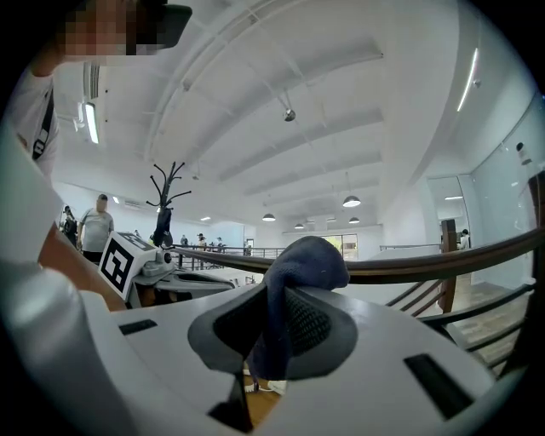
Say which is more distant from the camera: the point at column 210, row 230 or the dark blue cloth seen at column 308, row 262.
the point at column 210, row 230
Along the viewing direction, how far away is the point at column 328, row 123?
roughly 278 centimeters
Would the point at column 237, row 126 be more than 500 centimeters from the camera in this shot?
no
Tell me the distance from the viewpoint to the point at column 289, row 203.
roughly 675 centimeters
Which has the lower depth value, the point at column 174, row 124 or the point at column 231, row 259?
the point at column 231, row 259
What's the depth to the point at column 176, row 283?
roughly 14 centimeters
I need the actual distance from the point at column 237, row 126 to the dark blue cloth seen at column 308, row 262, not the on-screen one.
roughly 399 centimeters
